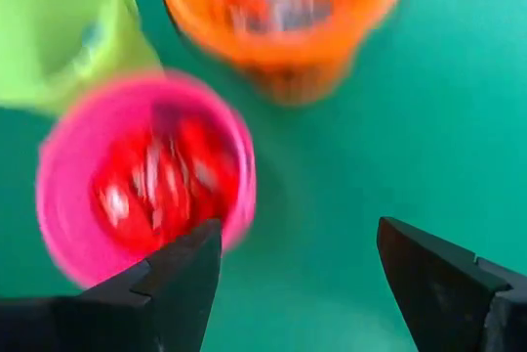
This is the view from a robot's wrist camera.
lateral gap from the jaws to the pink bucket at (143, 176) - 5 in to the left
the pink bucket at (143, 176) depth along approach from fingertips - 6 in
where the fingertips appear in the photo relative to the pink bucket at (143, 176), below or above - below
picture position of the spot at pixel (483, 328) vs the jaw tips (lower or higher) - lower
